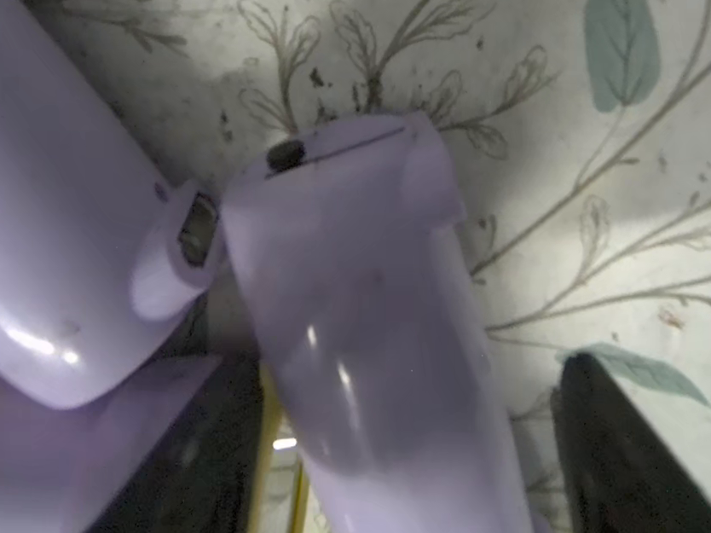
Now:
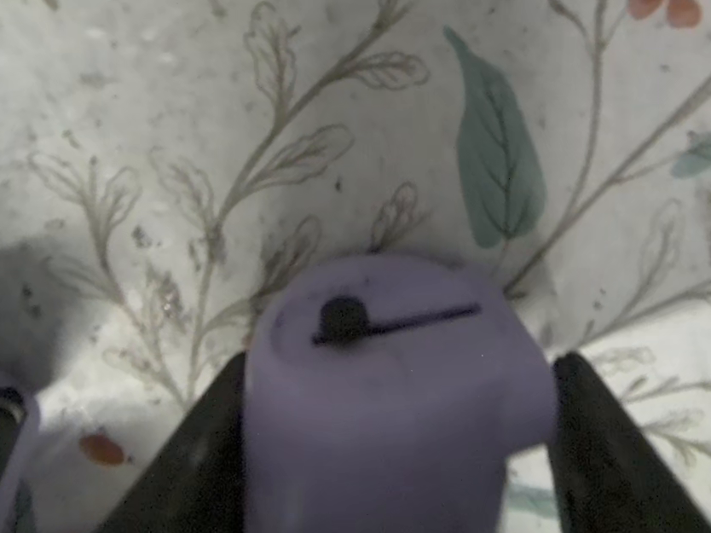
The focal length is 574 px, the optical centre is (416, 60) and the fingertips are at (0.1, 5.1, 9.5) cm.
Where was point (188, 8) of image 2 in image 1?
out of view
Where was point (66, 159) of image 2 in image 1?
[266, 5]
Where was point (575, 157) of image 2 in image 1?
[690, 32]
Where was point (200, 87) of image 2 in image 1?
out of view
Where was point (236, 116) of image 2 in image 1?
out of view
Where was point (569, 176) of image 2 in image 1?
[683, 50]
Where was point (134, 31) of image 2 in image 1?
out of view
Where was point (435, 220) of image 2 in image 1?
[560, 82]
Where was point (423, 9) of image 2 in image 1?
out of view
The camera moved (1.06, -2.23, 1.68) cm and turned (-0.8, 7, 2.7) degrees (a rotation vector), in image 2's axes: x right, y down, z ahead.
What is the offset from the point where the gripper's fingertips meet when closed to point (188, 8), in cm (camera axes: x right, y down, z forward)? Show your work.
Match in image 1: out of view, so can't triangulate
Depth ~ 7.8 cm
Right of the camera = (x - centre x) * depth / focal length = (188 - 416) * 7.8 / 574 = -3.1 cm
Down from the camera = (y - centre y) * depth / focal length = (8 - 60) * 7.8 / 574 = -0.7 cm
From the fingertips = (right, down, depth) - fingertips = (-3.1, -0.7, 7.8) - (0.1, 5.1, 9.5) = (-3.2, -5.8, -1.7) cm
Would closing now pinch that exact spot? no
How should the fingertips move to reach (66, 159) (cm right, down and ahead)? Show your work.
Match in image 1: (266, 5)
Lens distortion: small
With the camera's turn undone = (266, 5) rotated by (0.8, -7, -2.7) degrees = (185, 4)
Parallax in y = 4 - 159 = -155 px
Pixels from centre = 4 - 60 = -56 px
Depth = (focal length * move down - pixels from centre * move ahead) / parallax = (574 * (-2.23) - (-56) * 1.68) / (-155) = (-1280.02 - (-94.08)) / (-155) = -1185.94 / (-155) = 7.7 cm
Right of the camera = (x - centre x) * depth / focal length = (66 - 416) * 7.7 / 574 = -4.7 cm
Down from the camera = (y - centre y) * depth / focal length = (159 - 60) * 7.7 / 574 = 1.3 cm
From the fingertips = (right, down, depth) - fingertips = (-4.7, 1.3, 7.7) - (0.1, 5.1, 9.5) = (-4.8, -3.8, -1.8) cm
Would closing now pinch that exact spot? no
